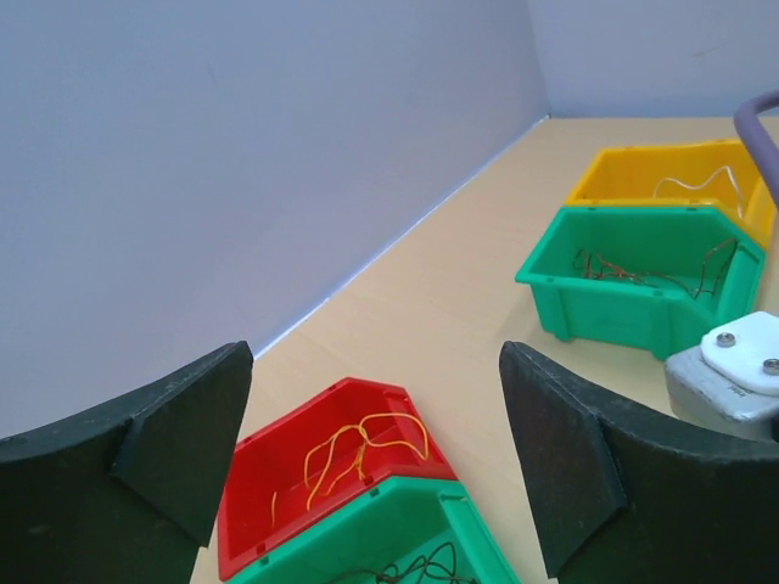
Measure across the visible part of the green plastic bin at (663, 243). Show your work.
Physical span ≈ 13.5 cm
Opposite edges: (640, 208), (640, 348)
Span in pixels = 348 - 208 = 140 px
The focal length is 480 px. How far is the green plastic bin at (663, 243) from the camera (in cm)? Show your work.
Depth = focal length × physical span / span in pixels = 480 × 13.5 / 140 = 46.3 cm
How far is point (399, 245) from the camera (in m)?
0.738
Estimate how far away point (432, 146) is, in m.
0.754
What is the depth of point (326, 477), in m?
0.446
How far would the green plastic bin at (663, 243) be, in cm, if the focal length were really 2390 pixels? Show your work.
Depth = focal length × physical span / span in pixels = 2390 × 13.5 / 140 = 230.5 cm
